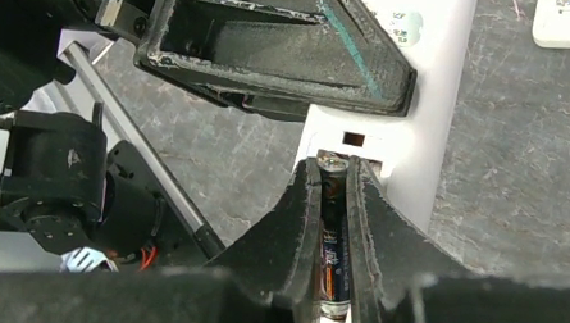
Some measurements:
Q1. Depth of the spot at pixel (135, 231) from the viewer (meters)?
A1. 0.47 m.

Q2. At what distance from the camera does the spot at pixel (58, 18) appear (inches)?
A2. That's 10 in.

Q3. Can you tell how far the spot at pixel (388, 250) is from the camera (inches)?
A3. Roughly 3 in from the viewpoint.

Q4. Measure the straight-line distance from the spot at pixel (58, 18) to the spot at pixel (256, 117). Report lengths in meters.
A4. Around 0.26 m.

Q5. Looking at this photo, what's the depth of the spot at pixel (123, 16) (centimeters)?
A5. Around 18 cm.

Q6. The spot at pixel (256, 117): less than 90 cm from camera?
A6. Yes

